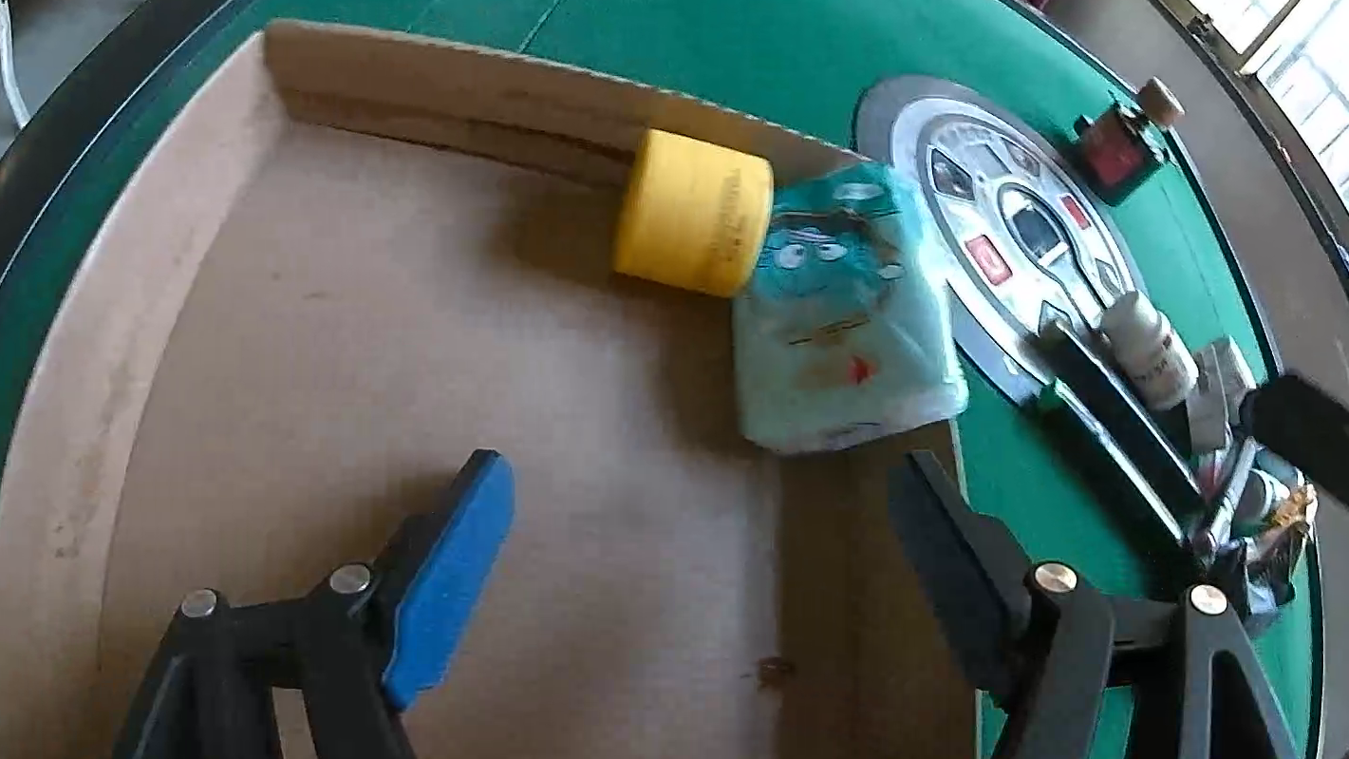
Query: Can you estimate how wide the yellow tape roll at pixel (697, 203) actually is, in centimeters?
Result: 3.5 cm
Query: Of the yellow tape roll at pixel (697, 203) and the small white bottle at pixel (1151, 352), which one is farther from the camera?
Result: The small white bottle
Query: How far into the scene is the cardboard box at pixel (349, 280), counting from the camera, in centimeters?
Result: 13.3 cm
